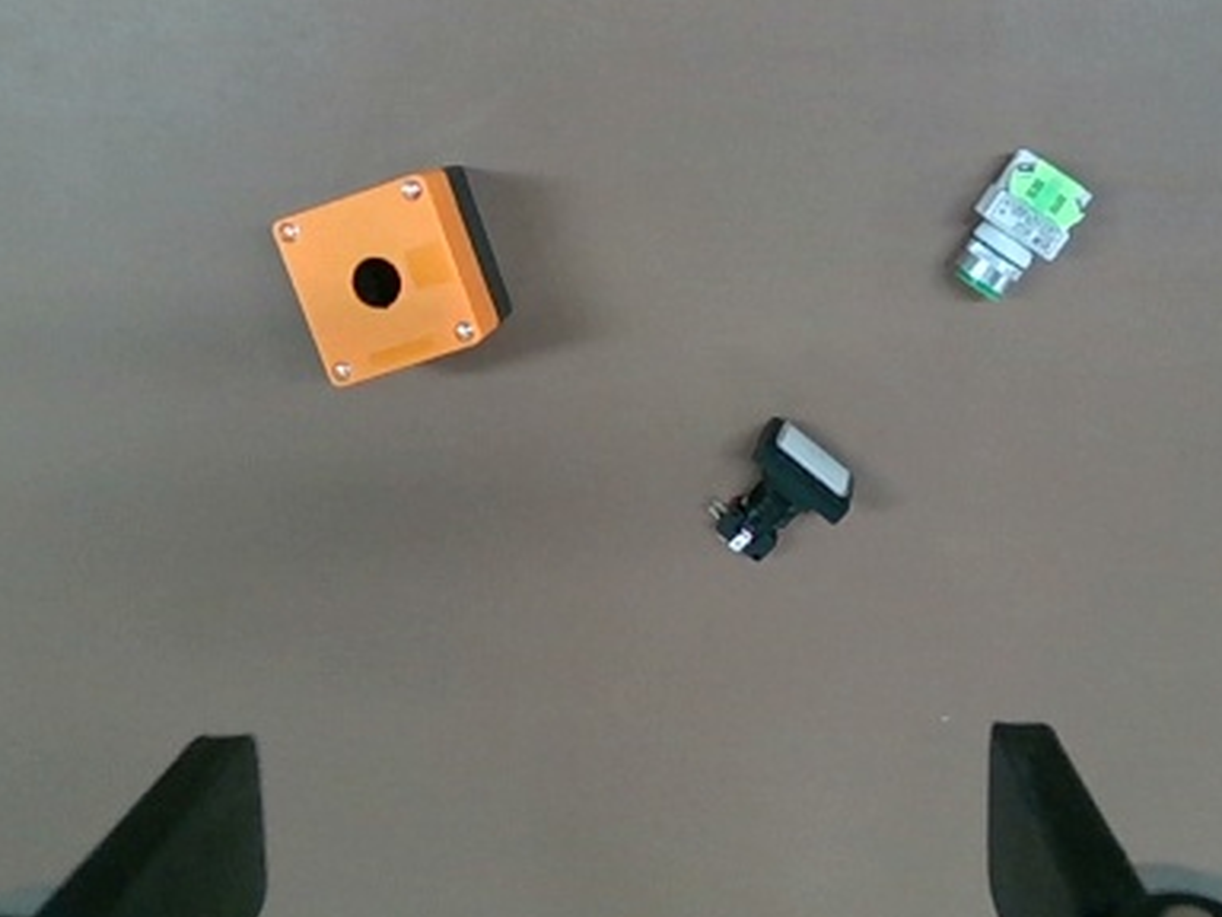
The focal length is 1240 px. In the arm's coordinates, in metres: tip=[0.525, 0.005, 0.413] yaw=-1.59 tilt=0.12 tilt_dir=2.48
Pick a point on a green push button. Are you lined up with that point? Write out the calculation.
Green push button: at (1026, 221)
Spot straight below the gripper: (752, 259)
Offset right in the image ≈ 0.121 m
Offset up in the image ≈ 0.020 m
Image right, in the arm's axes = (cos(yaw), sin(yaw)) = (cos(-1.59), sin(-1.59)) = (-0.019, -1.000)
Image up, in the arm's axes = (-sin(yaw), cos(yaw)) = (1.000, -0.019)
Move = offset right × image right + offset up × image up = 0.121 × (-0.019, -1.000) + 0.020 × (1.000, -0.019) = (0.018, -0.121) m
Goal = tip + move = (0.525, 0.005) + (0.018, -0.121) = (0.543, -0.116) m
Distance to move = √(0.018² + (-0.121)²) = 0.122 m
Lined up (within 0.02 m)? 0.122 ≥ 0.02, so no
